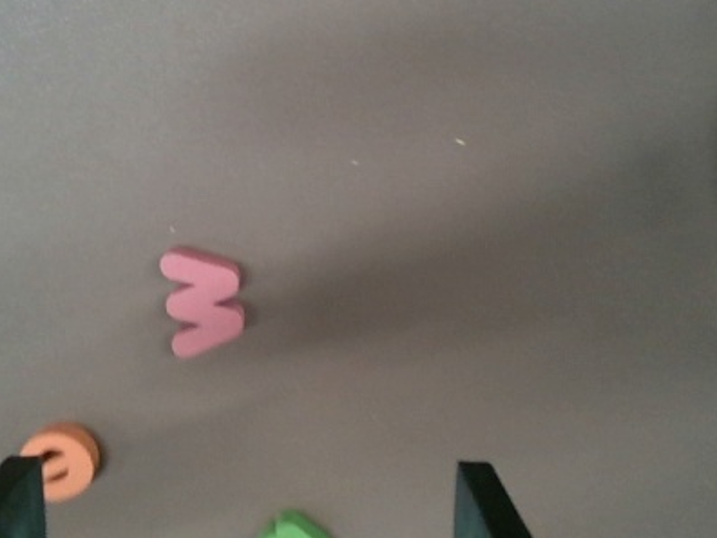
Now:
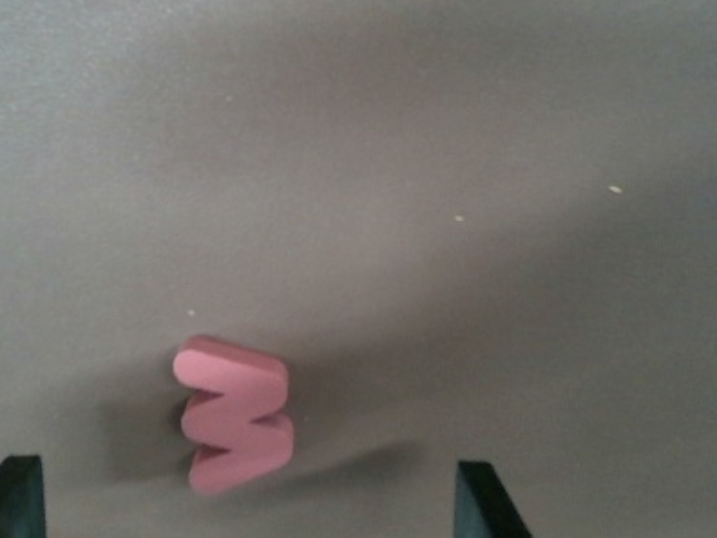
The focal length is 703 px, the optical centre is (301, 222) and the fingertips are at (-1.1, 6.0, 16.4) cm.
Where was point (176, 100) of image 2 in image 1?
[162, 82]
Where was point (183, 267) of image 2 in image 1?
[166, 197]
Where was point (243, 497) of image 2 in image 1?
[211, 358]
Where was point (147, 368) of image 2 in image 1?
[141, 268]
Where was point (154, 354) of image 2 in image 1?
[144, 257]
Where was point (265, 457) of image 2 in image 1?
[224, 330]
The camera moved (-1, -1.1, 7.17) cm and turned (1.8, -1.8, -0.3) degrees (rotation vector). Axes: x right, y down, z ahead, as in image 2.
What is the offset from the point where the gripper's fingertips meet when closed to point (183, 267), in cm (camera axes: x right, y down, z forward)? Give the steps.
Match in image 1: (166, 197)
Lens distortion: small
Without the rotation = (166, 197) rotated by (-1.8, 1.8, 0.3) degrees = (189, 219)
Disparity in y = 219 - 267 = -48 px
Pixels from centre = 219 - 222 = -3 px
Depth = (focal length × move down - pixels from centre × move ahead) / disparity = (703 × (-1.1) - (-3) × 7.17) / (-48) = (-773.3 - (-21.51)) / (-48) = -751.79 / (-48) = 15.7 cm
Right of the camera = (x - centre x) × depth / focal length = (183 - 301) × 15.7 / 703 = -2.6 cm
Down from the camera = (y - centre y) × depth / focal length = (267 - 222) × 15.7 / 703 = 1.0 cm
From the fingertips = (right, down, depth) - fingertips = (-2.6, 1.0, 15.7) - (-1.1, 6.0, 16.4) = (-1.5, -5.0, -0.7) cm
Between the fingers? no
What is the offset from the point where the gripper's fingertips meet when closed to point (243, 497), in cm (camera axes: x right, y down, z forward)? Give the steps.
Match in image 1: (211, 358)
Lens distortion: small
Without the rotation = (211, 358) rotated by (-1.8, 1.8, 0.3) degrees = (232, 380)
Disparity in y = 380 - 497 = -117 px
Pixels from centre = 380 - 222 = 158 px
Depth = (focal length × move down - pixels from centre × move ahead) / disparity = (703 × (-1.1) - 158 × 7.17) / (-117) = (-773.3 - 1132.86) / (-117) = -1906.16 / (-117) = 16.3 cm
Right of the camera = (x - centre x) × depth / focal length = (243 - 301) × 16.3 / 703 = -1.3 cm
Down from the camera = (y - centre y) × depth / focal length = (497 - 222) × 16.3 / 703 = 6.4 cm
From the fingertips = (right, down, depth) - fingertips = (-1.3, 6.4, 16.3) - (-1.1, 6.0, 16.4) = (-0.2, 0.4, -0.1) cm
Between the fingers? yes
